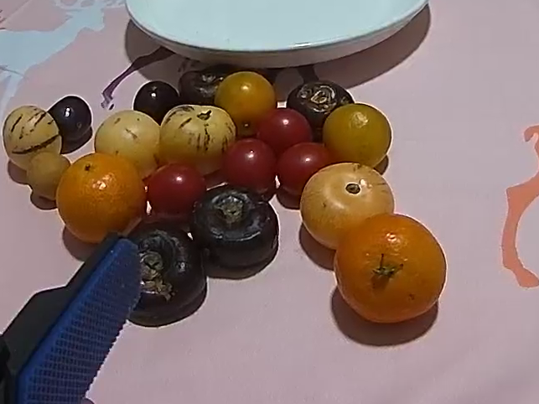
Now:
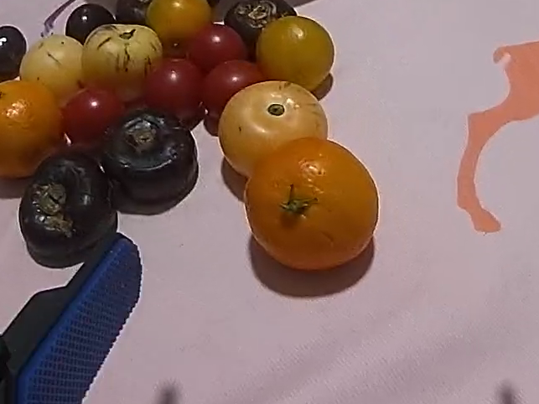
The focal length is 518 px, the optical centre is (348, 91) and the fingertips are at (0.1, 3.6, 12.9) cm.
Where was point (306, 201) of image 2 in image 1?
[393, 267]
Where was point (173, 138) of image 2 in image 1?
[259, 212]
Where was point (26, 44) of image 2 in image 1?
[91, 115]
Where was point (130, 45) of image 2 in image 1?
[209, 126]
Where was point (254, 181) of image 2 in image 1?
[343, 251]
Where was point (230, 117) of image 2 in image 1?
[312, 195]
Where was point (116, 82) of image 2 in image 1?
[196, 159]
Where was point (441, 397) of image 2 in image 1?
out of view
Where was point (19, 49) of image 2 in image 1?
[85, 118]
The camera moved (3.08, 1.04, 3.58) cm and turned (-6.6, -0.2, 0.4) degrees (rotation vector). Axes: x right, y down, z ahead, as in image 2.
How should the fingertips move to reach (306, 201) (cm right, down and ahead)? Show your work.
Same point in image 1: (393, 267)
Lens distortion: small
With the camera's turn undone = (393, 267) rotated by (6.6, 0.2, -0.4) degrees = (394, 202)
Shift in x = 394 - 306 = 88 px
Pixels from centre = 394 - 348 = 46 px
Depth = (focal length * move right - pixels from centre * move ahead) / shift = (518 * 3.08 - 46 * 3.58) / 88 = (1595.44 - 164.68) / 88 = 1430.76 / 88 = 16.3 cm
Right of the camera = (x - centre x) * depth / focal length = (306 - 348) * 16.3 / 518 = -1.3 cm
Down from the camera = (y - centre y) * depth / focal length = (201 - 91) * 16.3 / 518 = 3.5 cm
From the fingertips = (right, down, depth) - fingertips = (-1.3, 3.5, 16.3) - (0.1, 3.6, 12.9) = (-1.4, -0.1, 3.4) cm
Would the fingertips close on that exact spot? no
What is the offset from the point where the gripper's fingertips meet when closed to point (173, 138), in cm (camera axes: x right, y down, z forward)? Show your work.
Same point in image 1: (259, 212)
Lens distortion: small
With the camera's turn undone = (259, 212) rotated by (6.6, 0.2, -0.4) degrees = (263, 151)
Shift in x = 263 - 173 = 90 px
Pixels from centre = 263 - 348 = -85 px
Depth = (focal length * move right - pixels from centre * move ahead) / shift = (518 * 3.08 - (-85) * 3.58) / 90 = (1595.44 - (-304.3)) / 90 = 1899.74 / 90 = 21.1 cm
Right of the camera: about -7.5 cm
Down from the camera: about 2.0 cm
From the fingertips = (right, down, depth) - fingertips = (-7.5, 2.0, 21.1) - (0.1, 3.6, 12.9) = (-7.6, -1.6, 8.2) cm
Would the fingertips close on that exact spot? no
